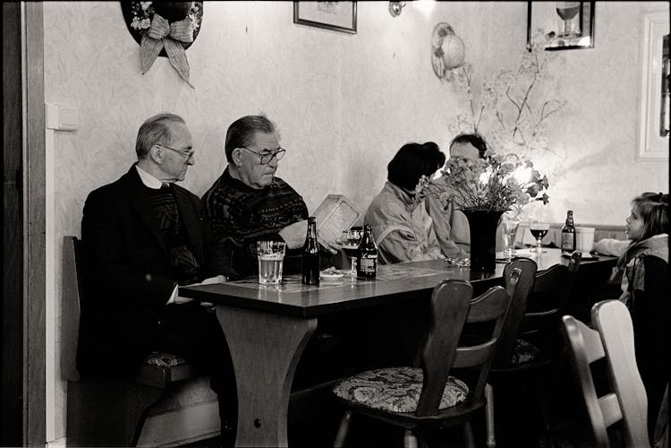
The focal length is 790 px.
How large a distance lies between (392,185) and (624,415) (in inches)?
114

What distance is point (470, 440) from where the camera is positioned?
2.72 metres

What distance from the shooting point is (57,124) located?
3211 mm

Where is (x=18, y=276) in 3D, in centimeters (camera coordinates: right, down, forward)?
(-125, 21, 310)

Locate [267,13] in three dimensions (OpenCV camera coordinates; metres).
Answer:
(-0.36, -1.13, 4.23)

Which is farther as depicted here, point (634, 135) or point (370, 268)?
point (634, 135)

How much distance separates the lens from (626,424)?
1.60m

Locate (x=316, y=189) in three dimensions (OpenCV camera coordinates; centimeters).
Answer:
(-11, -20, 461)

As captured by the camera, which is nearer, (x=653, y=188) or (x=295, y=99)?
(x=295, y=99)

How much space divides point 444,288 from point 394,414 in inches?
17.8

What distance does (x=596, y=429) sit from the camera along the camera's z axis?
1519mm

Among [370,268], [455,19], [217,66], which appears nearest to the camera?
[370,268]

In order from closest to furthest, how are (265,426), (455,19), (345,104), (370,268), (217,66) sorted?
(265,426) < (370,268) < (217,66) < (345,104) < (455,19)

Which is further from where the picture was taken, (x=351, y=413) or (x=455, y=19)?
(x=455, y=19)

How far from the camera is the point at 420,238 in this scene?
14.3ft

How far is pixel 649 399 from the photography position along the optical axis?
9.43 feet

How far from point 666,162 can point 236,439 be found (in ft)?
12.3

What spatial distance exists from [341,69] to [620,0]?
2108mm

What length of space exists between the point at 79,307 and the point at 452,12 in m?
3.59

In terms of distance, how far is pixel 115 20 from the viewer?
11.3 feet

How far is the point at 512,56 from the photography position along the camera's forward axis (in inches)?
230

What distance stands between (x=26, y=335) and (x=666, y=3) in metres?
4.40

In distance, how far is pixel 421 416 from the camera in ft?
7.88
